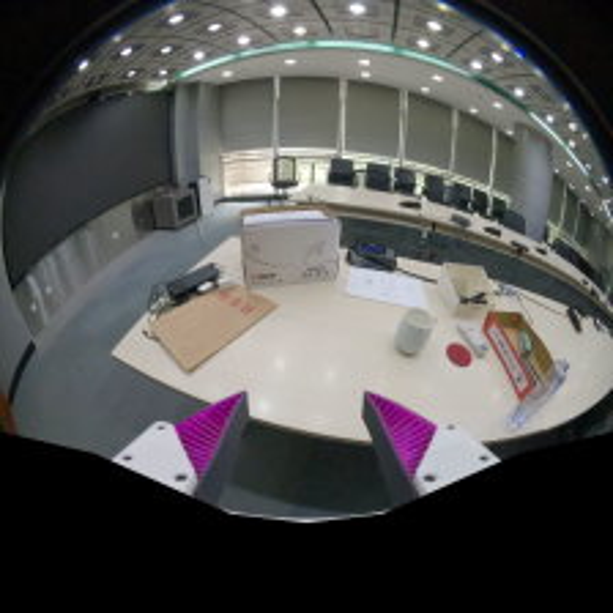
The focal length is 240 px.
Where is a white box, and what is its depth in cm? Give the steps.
Pixel: (291, 247)
Edge pixels: (242, 246), (337, 246)
Size in the image = 337 - 242 = 95 px
Actual size ≈ 30.7 cm
Depth = focal length * actual size / size in the image = 240 * 30.7 / 95 = 77.6 cm
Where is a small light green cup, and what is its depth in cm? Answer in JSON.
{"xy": [414, 332], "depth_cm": 53.2}
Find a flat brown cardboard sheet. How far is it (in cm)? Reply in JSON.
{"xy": [209, 324], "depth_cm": 64.5}
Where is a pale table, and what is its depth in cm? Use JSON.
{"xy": [307, 357], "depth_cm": 57.6}
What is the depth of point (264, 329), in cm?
64.7
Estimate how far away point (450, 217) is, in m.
1.875
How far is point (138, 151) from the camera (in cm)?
236.1
